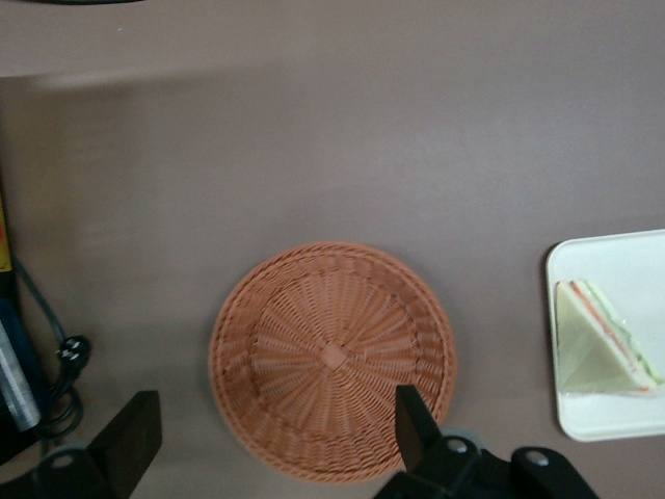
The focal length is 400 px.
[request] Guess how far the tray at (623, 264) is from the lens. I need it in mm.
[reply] 521 mm
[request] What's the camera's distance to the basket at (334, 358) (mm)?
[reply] 520 mm
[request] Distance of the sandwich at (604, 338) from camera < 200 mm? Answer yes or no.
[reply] no
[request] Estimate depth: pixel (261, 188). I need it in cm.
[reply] 52.6 cm
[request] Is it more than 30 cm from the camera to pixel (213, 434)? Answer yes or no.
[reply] yes
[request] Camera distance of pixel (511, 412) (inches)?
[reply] 21.1 in
